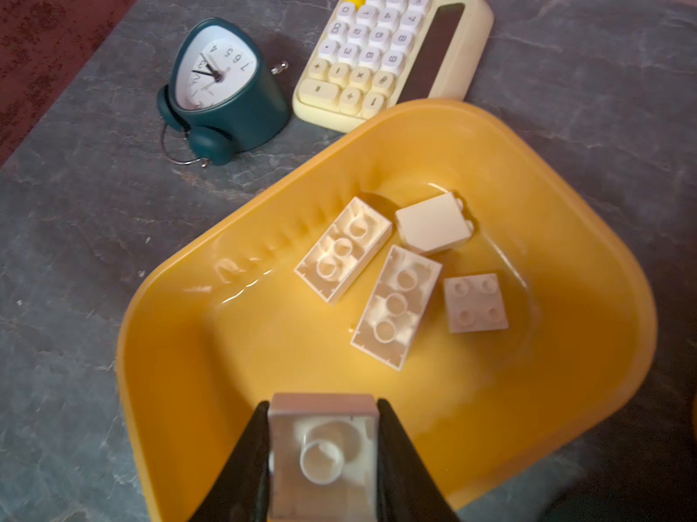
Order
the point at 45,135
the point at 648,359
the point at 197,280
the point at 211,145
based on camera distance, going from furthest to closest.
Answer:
the point at 45,135 → the point at 211,145 → the point at 197,280 → the point at 648,359

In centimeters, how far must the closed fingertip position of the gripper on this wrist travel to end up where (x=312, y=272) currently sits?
10.8

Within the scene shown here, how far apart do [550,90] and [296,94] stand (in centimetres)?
19.2

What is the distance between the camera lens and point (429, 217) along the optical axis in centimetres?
20.0

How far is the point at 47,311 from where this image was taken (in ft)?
0.789

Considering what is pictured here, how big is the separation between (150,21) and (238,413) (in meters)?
0.418

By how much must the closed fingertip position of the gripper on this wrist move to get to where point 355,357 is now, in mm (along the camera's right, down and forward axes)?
(14, 11, 103)

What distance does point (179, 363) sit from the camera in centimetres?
18.2

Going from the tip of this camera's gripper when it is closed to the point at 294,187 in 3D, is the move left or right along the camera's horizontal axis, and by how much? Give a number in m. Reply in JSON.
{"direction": "left", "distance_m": 0.023}

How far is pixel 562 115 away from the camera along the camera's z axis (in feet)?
0.745

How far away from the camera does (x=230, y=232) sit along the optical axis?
0.558 ft

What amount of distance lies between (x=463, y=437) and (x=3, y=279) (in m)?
0.418

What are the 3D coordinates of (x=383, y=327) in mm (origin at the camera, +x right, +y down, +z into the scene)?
(19, 37, 179)

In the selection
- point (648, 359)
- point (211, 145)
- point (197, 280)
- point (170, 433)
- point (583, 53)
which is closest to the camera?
point (648, 359)

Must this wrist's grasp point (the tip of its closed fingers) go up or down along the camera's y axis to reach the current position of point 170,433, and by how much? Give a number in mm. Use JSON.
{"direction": "down", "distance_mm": 42}

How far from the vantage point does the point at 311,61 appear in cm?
24.1

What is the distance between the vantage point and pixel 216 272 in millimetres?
192

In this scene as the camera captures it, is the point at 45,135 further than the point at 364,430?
Yes

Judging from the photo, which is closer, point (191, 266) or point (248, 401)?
point (191, 266)

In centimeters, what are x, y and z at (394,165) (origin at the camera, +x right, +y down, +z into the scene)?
(3.1, -6.2, 20.7)

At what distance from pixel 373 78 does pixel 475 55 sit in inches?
3.02

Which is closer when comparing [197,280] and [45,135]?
[197,280]

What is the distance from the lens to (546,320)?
0.591 ft

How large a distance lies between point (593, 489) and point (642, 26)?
11.53 inches

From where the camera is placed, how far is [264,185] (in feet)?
0.792

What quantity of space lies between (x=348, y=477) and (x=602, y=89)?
0.944ft

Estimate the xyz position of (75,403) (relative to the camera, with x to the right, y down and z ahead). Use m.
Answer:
(-0.223, 0.109, 0.217)
